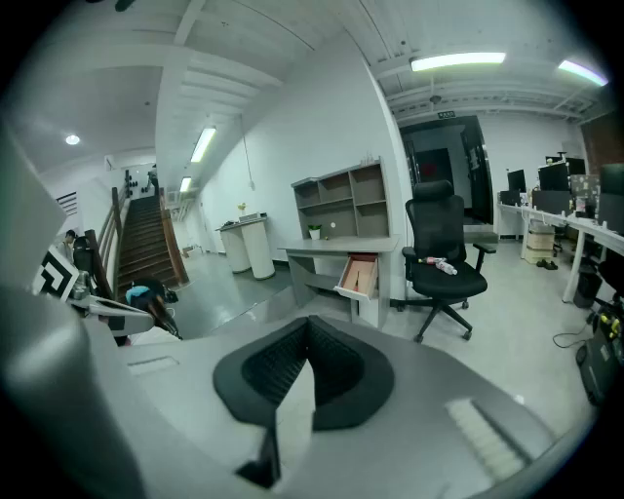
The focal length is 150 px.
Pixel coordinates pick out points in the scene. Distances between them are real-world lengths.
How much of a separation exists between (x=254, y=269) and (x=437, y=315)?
6.689 feet

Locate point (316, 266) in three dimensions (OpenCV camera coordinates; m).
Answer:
(0.102, 0.256, 1.742)

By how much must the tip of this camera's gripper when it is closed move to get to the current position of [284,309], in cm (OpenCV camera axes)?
(-24.3, 62.8, 137.3)

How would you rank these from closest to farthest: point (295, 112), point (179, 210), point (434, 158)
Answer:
1. point (295, 112)
2. point (434, 158)
3. point (179, 210)

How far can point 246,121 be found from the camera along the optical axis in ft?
6.10

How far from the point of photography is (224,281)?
1.97 meters

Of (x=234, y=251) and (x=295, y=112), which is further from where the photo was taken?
(x=234, y=251)

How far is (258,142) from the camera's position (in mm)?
1814

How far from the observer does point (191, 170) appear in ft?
10.76

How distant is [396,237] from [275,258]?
5.798 feet

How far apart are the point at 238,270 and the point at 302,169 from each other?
180.6 centimetres

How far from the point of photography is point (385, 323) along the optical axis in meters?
1.11

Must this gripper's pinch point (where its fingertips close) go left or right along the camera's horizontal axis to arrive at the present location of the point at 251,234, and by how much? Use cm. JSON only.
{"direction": "left", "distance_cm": 69.1}

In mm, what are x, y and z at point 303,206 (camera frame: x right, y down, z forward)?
(-45, -430, 1594)

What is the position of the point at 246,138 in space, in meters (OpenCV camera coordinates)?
(-0.985, -1.703, 1.968)

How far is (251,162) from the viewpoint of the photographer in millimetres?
2035

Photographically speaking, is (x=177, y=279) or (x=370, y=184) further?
(x=177, y=279)

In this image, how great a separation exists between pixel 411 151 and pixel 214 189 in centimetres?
493.3

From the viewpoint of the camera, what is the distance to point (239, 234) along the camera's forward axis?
2197 millimetres

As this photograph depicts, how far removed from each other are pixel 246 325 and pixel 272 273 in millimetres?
825

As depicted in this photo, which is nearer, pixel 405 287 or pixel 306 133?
pixel 405 287

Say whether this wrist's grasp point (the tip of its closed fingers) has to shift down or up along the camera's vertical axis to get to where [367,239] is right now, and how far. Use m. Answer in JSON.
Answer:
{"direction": "up", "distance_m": 0.099}

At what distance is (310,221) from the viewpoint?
5.427 feet

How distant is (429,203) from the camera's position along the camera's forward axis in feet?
3.62

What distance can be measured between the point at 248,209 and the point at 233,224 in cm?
59.8

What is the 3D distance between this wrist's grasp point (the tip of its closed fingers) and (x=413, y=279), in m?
1.11

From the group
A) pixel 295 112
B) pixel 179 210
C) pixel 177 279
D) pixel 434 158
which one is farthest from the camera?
pixel 179 210
